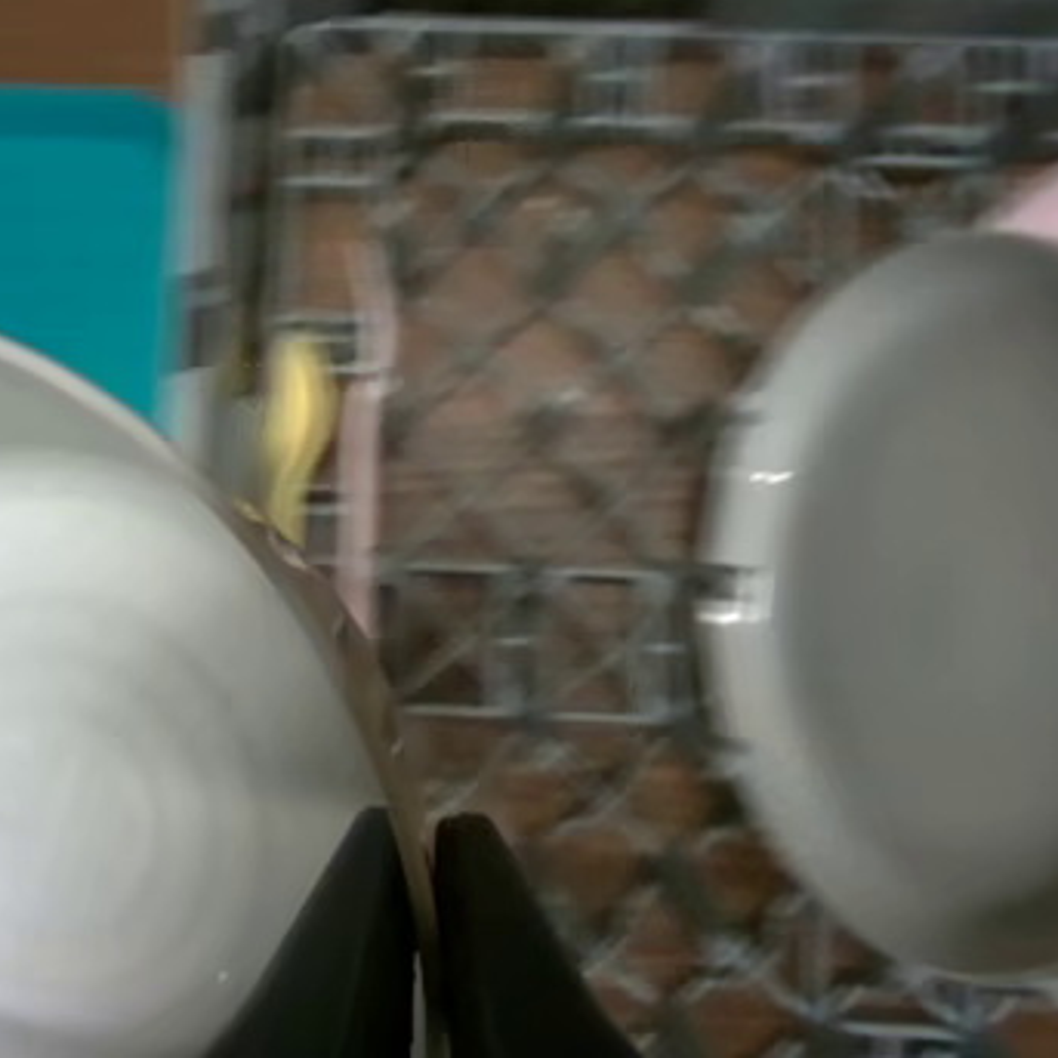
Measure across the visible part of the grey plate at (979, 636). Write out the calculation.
Real span: about 17.9 cm
Edges: (969, 235), (986, 975)
Apparent span = sqrt((986 - 969)^2 + (975 - 235)^2) = 740 px
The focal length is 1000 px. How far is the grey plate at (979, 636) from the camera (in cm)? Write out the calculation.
Distance = focal length * real span / apparent span = 1000 * 17.9 / 740 = 24.2 cm
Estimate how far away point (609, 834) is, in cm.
36.5
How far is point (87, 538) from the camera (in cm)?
13.2
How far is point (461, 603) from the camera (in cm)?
36.8
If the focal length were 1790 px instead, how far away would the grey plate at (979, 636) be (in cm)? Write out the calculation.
Distance = focal length * real span / apparent span = 1790 * 17.9 / 740 = 43.3 cm
